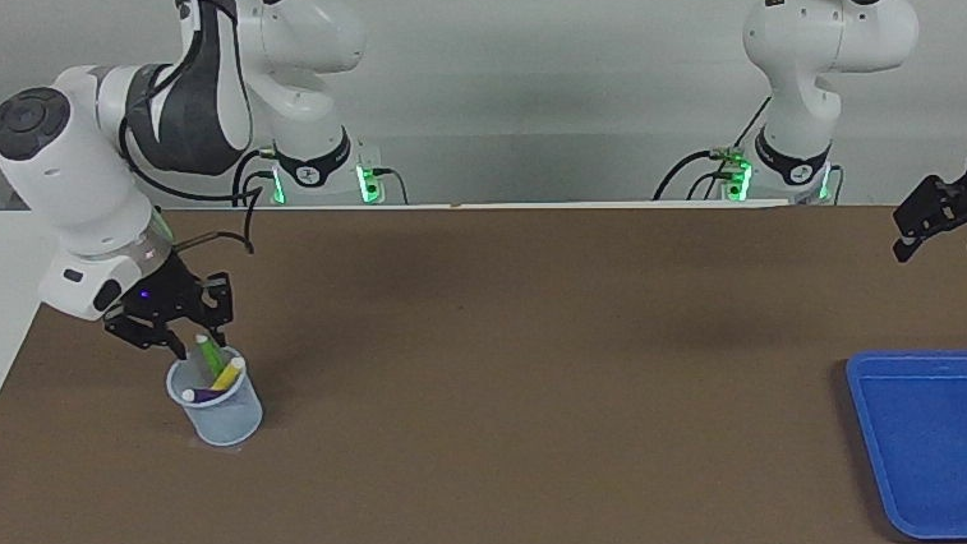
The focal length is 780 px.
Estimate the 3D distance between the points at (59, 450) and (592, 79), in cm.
129.4
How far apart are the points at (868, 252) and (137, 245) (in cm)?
98.0
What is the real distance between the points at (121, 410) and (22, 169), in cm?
45.3
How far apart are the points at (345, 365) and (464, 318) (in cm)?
17.6
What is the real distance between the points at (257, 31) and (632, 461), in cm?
78.1
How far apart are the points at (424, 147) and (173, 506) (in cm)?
120.4
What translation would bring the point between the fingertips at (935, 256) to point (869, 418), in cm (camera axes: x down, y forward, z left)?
18.4, 17.8, 0.0
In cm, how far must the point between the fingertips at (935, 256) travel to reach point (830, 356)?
27.9
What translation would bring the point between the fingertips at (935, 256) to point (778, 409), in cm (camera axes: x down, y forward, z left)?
17.5, 21.5, 10.6
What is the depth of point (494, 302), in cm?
113.7
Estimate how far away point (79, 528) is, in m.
0.923
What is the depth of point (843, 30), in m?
1.113
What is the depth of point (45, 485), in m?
0.953
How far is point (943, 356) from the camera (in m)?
1.054
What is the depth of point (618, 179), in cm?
202.7
